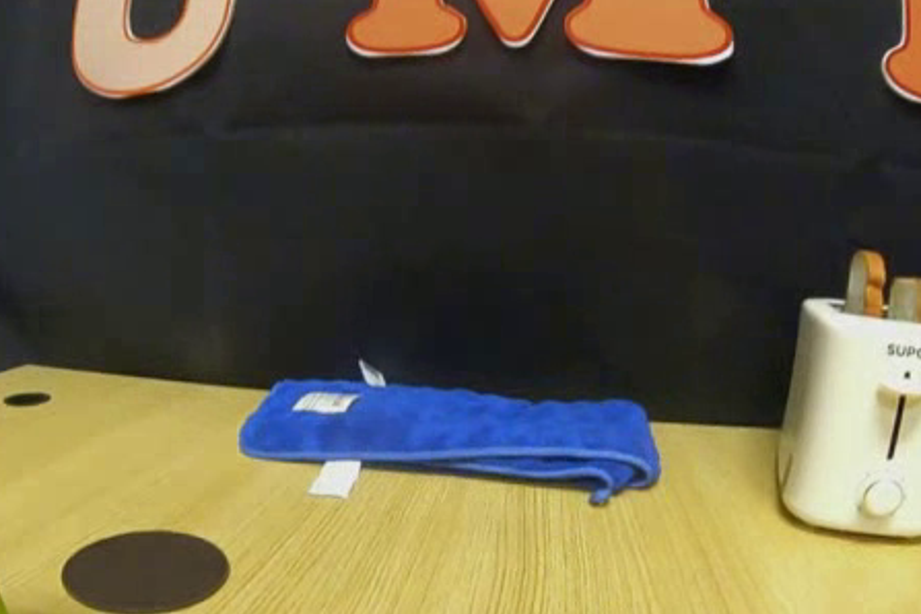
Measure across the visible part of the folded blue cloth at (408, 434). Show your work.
True size ≈ 34.4 cm
Edges: (245, 420), (659, 456)
Size in pixels = sqrt((659 - 245)^2 + (456 - 420)^2) = 416 px
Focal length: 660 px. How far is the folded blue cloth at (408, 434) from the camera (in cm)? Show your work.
Depth = focal length * true size / size in pixels = 660 * 34.4 / 416 = 54.6 cm
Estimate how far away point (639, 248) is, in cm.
55.6
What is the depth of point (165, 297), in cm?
71.3
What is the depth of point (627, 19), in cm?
48.8
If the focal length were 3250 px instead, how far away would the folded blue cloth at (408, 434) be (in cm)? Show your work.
Depth = focal length * true size / size in pixels = 3250 * 34.4 / 416 = 268.8 cm
